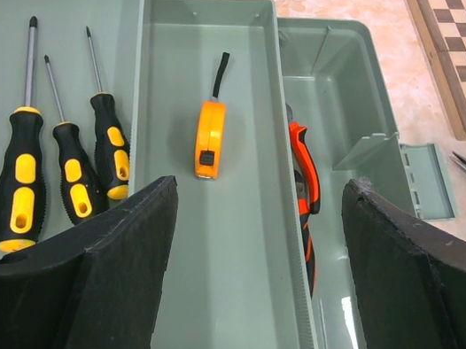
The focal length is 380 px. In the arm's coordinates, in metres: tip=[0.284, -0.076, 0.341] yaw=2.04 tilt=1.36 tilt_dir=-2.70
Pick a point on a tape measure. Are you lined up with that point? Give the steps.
Tape measure: pixel (209, 136)
Going straight down, the gripper lands at: (225, 270)
Offset right in the image ~ -0.020 m
Offset up in the image ~ 0.097 m
Image right, in the arm's axes = (cos(yaw), sin(yaw)) = (cos(2.04), sin(2.04)) = (-0.452, 0.892)
Image up, in the arm's axes = (-sin(yaw), cos(yaw)) = (-0.892, -0.452)
Move = offset right * image right + offset up * image up = -0.020 * (-0.452, 0.892) + 0.097 * (-0.892, -0.452) = (-0.077, -0.062) m
New position = tip + move = (0.284, -0.076) + (-0.077, -0.062) = (0.207, -0.138) m
Distance to move = sqrt((-0.077)**2 + (-0.062)**2) = 0.099 m
Lined up (within 0.02 m)? 0.099 >= 0.02, so no
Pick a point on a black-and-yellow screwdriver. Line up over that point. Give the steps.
Black-and-yellow screwdriver: pixel (19, 200)
Going straight down, the gripper lands at: (225, 270)
Offset right in the image ~ -0.136 m
Offset up in the image ~ 0.024 m
Image right, in the arm's axes = (cos(yaw), sin(yaw)) = (cos(2.04), sin(2.04)) = (-0.452, 0.892)
Image up, in the arm's axes = (-sin(yaw), cos(yaw)) = (-0.892, -0.452)
Move = offset right * image right + offset up * image up = -0.136 * (-0.452, 0.892) + 0.024 * (-0.892, -0.452) = (0.040, -0.132) m
New position = tip + move = (0.284, -0.076) + (0.040, -0.132) = (0.324, -0.208) m
Distance to move = sqrt(0.040**2 + (-0.132)**2) = 0.138 m
Lined up to begin with (within 0.02 m)? 0.138 >= 0.02, so no
